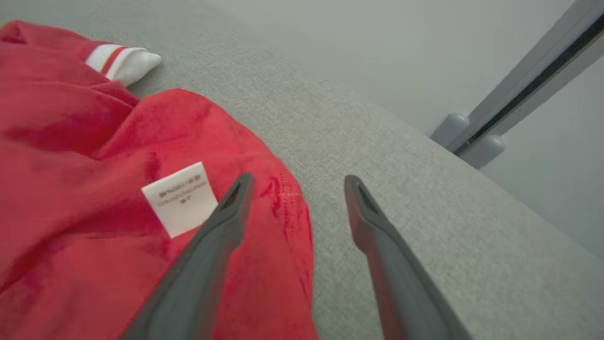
[request] Which one is deeper in the image, pixel (349,261) or pixel (460,65)? Tell me briefly.
[reply] Pixel (460,65) is further away.
[request] Please report the distance between the lens and pixel (515,245). Roughly is fine. Tell me briefly.
[reply] I'd estimate 18 cm.
[request] Going by depth from the camera, is pixel (372,315) the nearer one relative to pixel (501,224)?
[reply] Yes.
[request] Between pixel (312,184) and pixel (335,32), what's closest to the camera? Tell me briefly.
[reply] That would be pixel (312,184).
[request] Measure the straight-line distance from pixel (372,315) to pixel (515,245). Roughly is fine. Tell me briefly.
[reply] The distance is about 14 cm.
